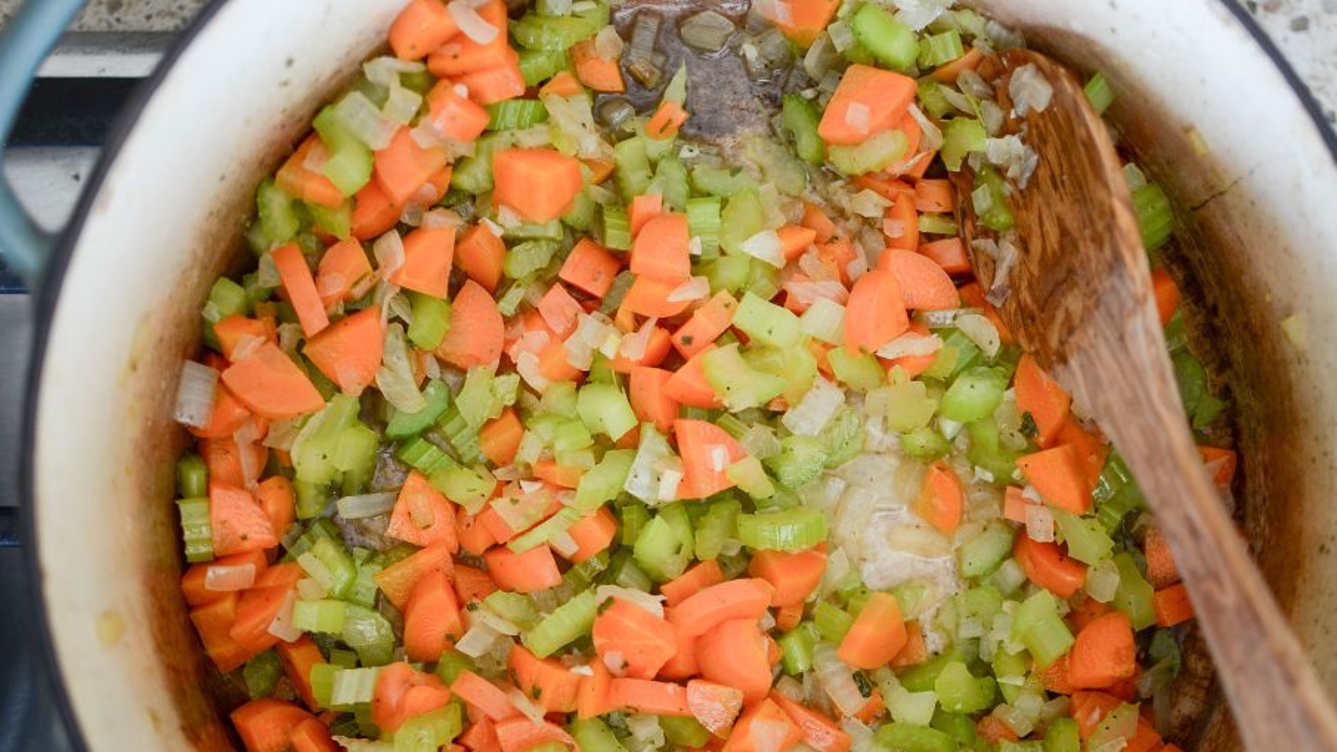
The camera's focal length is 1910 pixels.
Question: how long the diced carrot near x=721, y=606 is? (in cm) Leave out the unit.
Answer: 1.9

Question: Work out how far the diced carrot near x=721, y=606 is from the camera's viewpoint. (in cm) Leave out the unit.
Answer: 33.6

